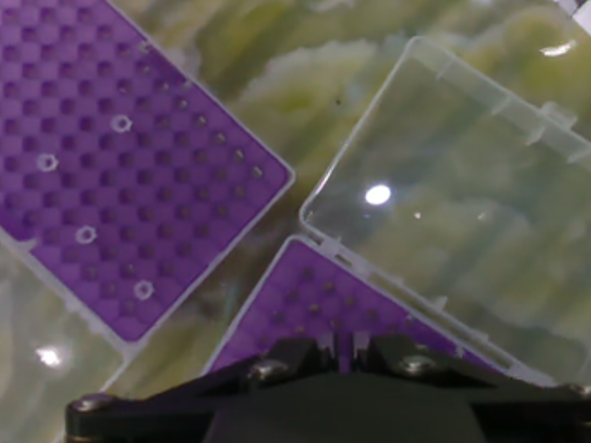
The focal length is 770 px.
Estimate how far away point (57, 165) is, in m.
0.27
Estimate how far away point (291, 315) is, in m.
0.26
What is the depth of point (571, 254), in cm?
31.6
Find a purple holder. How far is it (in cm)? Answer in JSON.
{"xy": [102, 157], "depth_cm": 26.7}
